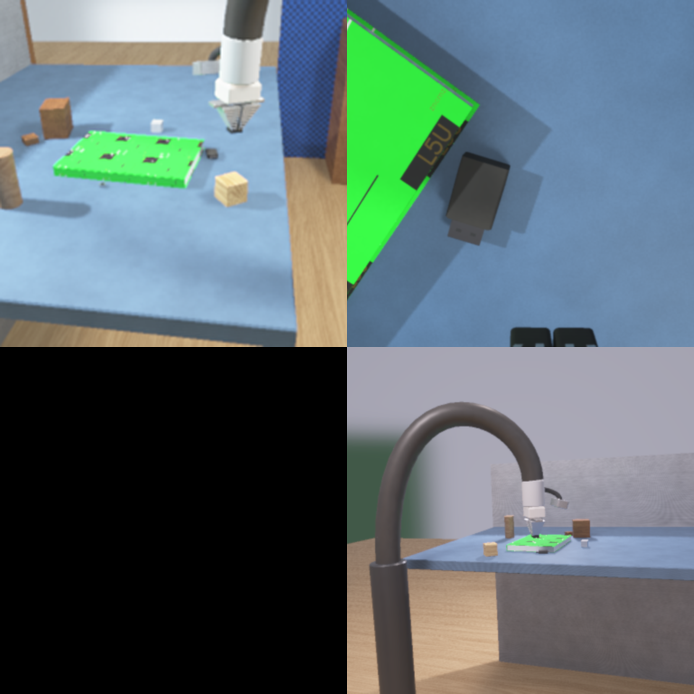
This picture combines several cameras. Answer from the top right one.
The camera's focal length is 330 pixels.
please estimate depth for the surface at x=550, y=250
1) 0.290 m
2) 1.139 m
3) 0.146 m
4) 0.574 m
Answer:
3) 0.146 m
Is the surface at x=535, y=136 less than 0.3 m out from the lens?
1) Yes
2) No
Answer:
1) Yes
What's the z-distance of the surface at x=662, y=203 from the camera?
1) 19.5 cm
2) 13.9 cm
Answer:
2) 13.9 cm
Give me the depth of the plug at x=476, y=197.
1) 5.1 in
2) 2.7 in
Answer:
1) 5.1 in
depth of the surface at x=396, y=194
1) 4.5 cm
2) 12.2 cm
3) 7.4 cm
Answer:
2) 12.2 cm
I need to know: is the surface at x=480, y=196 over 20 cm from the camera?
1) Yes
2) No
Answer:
2) No
